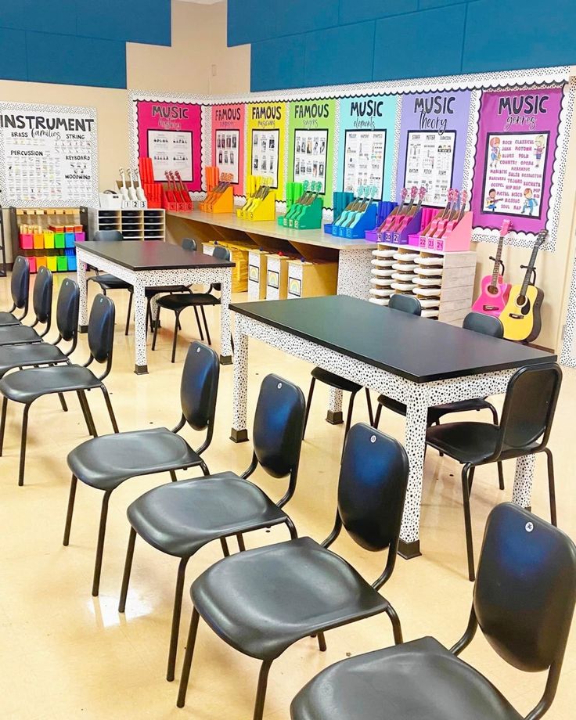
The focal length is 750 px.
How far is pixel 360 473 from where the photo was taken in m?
2.21

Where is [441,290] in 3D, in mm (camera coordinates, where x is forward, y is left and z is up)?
(6539, -1328, 601)

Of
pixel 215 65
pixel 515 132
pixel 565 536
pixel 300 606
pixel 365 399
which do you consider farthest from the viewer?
pixel 215 65

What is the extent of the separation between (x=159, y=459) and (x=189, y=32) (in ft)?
28.5

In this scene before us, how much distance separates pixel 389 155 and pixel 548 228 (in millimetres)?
2078

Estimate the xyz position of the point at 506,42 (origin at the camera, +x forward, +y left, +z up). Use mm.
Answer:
(6148, -1785, 2589)

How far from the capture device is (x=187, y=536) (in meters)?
2.27

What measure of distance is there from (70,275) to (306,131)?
11.0ft

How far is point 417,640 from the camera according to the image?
1.83 meters

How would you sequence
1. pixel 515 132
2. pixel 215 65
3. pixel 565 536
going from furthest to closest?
pixel 215 65, pixel 515 132, pixel 565 536

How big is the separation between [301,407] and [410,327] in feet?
4.56

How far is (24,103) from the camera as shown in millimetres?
9164

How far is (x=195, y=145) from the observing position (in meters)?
10.6

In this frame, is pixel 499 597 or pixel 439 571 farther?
pixel 439 571

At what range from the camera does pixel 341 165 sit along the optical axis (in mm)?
8250

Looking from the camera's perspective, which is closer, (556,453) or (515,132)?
(556,453)

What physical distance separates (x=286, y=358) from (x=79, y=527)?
3.06 metres

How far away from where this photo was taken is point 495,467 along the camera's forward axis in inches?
159

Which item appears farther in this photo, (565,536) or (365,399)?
(365,399)

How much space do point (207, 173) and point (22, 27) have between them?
9.71 feet

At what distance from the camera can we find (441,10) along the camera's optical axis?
6680 mm

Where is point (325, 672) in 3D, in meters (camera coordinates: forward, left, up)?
(1.72, -0.08, -0.71)

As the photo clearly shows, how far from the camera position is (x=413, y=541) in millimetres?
3064
